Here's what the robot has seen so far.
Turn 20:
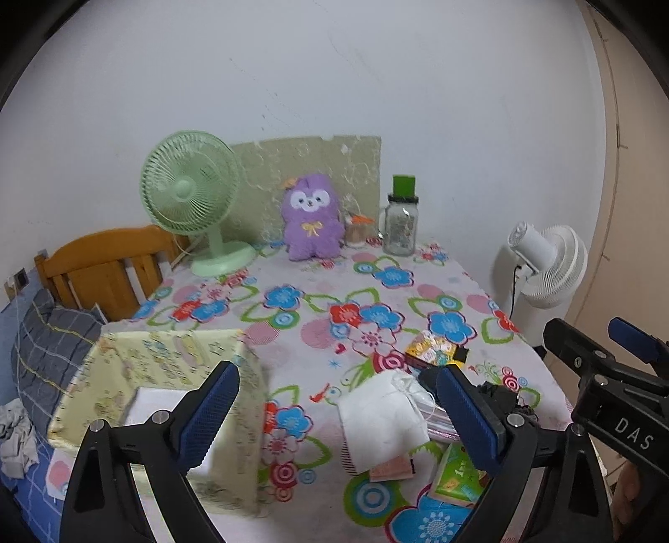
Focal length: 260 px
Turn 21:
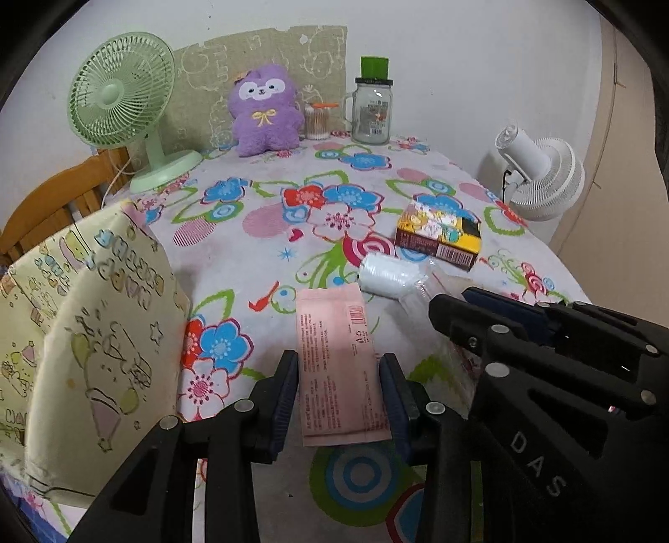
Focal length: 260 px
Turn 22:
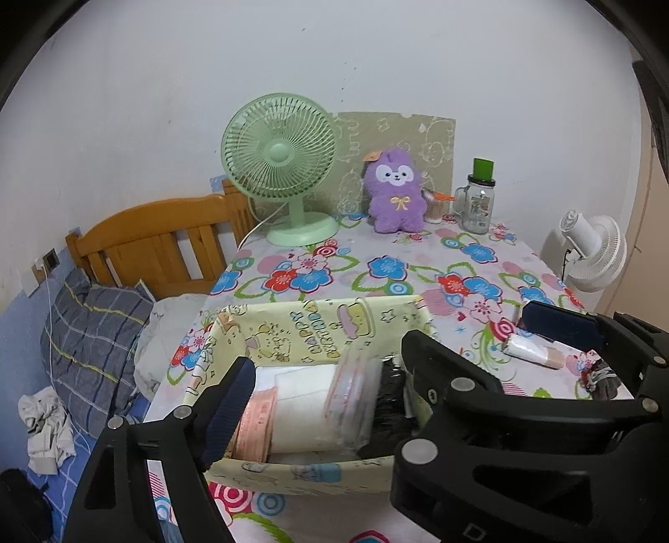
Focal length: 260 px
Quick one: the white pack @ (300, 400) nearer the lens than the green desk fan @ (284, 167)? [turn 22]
yep
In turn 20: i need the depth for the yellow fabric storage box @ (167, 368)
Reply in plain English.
The picture puts the yellow fabric storage box @ (167, 368) at a depth of 0.24 m.
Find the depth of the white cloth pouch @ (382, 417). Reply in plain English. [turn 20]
The z-distance from the camera to the white cloth pouch @ (382, 417) is 0.21 m.
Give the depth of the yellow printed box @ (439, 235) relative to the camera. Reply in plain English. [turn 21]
Relative to the camera, the yellow printed box @ (439, 235) sits at a depth of 0.20 m.
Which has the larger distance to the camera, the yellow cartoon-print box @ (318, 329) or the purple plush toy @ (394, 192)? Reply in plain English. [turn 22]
Given the yellow cartoon-print box @ (318, 329) and the purple plush toy @ (394, 192), the farther one from the lens is the purple plush toy.
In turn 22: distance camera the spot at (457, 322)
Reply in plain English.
The picture puts the spot at (457, 322) at a depth of 0.34 m.
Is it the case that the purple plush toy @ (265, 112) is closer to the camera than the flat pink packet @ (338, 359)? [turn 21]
nope
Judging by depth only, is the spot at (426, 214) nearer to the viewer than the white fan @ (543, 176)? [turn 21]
yep
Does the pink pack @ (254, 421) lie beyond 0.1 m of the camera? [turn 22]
yep
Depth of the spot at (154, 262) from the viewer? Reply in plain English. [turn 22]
The distance between the lens and the spot at (154, 262) is 0.74 m.
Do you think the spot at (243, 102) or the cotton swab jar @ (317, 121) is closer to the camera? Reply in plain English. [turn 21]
Of the spot at (243, 102) and the cotton swab jar @ (317, 121), the lower depth value goes to the spot at (243, 102).
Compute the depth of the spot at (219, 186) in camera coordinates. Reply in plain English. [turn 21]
The camera depth at the spot at (219, 186) is 0.33 m.
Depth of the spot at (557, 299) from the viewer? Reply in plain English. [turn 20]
The range from the camera to the spot at (557, 299) is 0.55 m.
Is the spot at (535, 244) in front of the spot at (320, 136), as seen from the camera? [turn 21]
yep
